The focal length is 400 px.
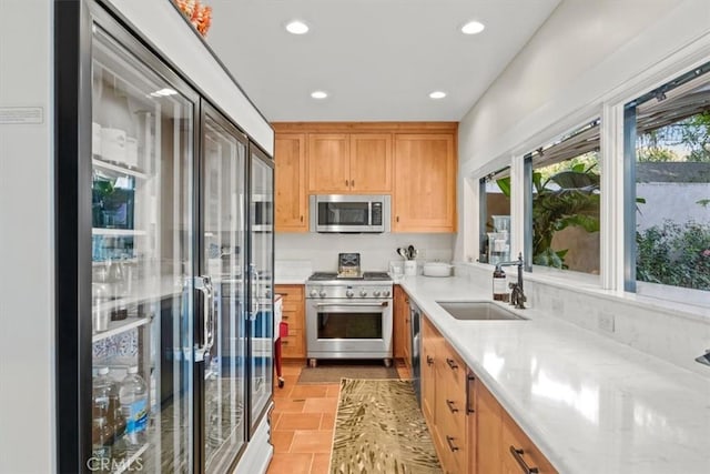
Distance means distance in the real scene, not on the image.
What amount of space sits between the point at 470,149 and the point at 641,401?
10.4 ft

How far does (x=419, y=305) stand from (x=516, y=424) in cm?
155

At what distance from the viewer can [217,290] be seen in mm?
1796

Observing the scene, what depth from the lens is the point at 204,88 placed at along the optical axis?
4.78 feet

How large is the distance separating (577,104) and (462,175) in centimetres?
229

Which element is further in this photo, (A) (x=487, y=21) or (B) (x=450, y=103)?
(B) (x=450, y=103)

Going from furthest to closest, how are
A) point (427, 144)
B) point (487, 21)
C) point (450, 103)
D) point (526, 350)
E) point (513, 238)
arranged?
point (427, 144) > point (450, 103) > point (513, 238) > point (487, 21) > point (526, 350)

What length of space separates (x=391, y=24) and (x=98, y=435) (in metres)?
2.40

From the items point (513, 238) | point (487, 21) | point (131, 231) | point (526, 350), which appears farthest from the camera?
point (513, 238)

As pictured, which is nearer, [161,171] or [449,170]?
[161,171]

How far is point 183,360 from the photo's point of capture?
1418 mm

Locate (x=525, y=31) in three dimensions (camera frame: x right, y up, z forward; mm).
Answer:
(1027, 1238, 2436)

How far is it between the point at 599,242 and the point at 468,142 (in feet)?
7.34

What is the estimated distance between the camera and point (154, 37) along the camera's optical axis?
1078mm

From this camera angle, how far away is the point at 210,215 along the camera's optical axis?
5.49 ft

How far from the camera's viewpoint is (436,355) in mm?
2236

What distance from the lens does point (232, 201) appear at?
1.94 meters

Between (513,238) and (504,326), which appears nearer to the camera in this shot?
(504,326)

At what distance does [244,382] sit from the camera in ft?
6.73

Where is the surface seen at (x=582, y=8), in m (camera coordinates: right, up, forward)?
(1.09, 1.09, 1.93)

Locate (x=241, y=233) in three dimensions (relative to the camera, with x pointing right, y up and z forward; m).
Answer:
(-0.58, 0.02, 2.04)

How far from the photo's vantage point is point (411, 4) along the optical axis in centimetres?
219

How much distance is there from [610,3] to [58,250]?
216cm
